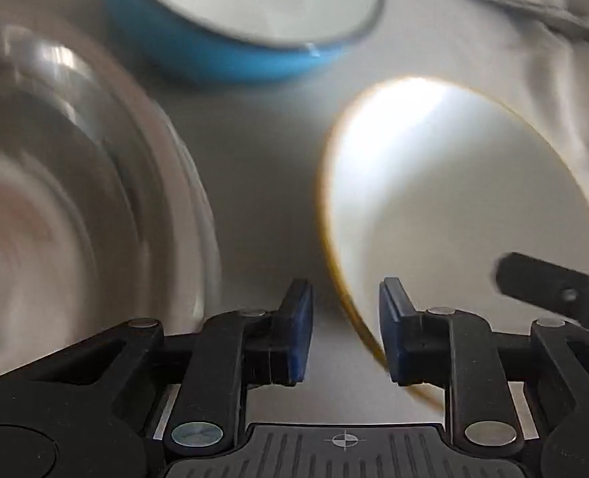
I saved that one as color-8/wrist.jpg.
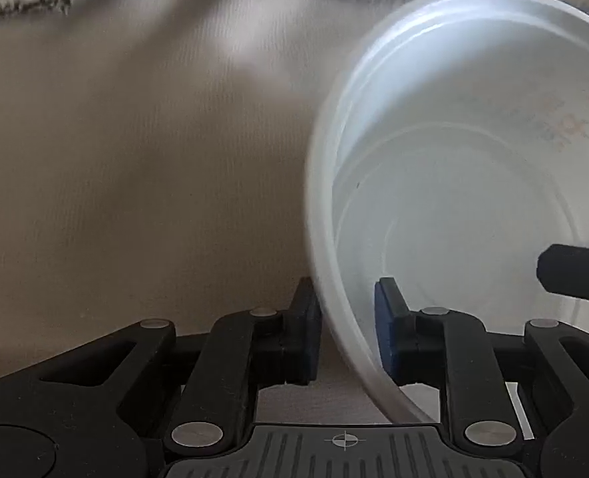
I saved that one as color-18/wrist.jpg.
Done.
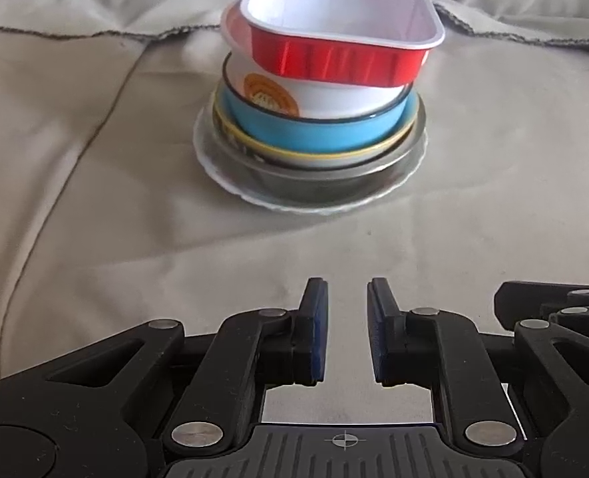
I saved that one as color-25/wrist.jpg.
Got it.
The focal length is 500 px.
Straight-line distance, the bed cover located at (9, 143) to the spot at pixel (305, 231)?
About 30.4 centimetres apart.
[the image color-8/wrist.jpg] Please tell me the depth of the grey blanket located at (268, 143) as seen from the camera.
Around 24.1 centimetres.
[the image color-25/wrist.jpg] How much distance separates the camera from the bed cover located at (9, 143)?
Approximately 42.4 centimetres.
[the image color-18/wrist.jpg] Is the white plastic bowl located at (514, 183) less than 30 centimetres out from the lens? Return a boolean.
True
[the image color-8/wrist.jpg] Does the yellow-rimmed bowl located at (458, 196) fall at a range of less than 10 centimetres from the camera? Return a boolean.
False
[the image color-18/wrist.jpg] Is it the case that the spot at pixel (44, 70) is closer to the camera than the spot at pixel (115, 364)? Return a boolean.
False
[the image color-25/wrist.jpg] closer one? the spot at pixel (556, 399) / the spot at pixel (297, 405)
Looks like the spot at pixel (556, 399).
